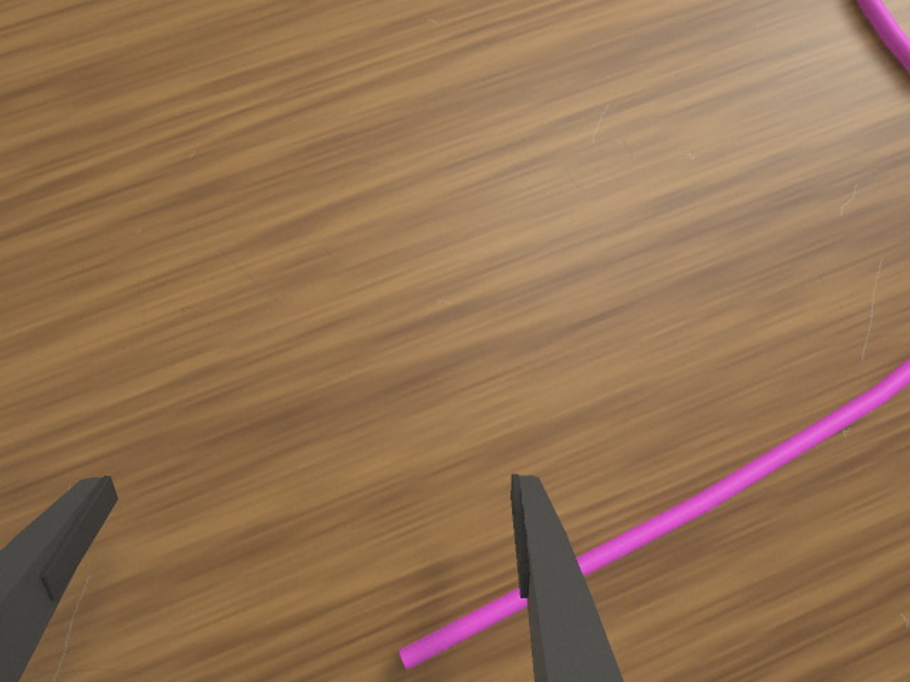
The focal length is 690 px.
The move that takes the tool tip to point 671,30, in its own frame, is 8.8 cm right, 6.6 cm up and 11.5 cm forward.
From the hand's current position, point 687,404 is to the right.
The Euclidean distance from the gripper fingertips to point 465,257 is 7.8 cm.
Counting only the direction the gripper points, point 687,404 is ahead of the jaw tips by 5.1 cm.
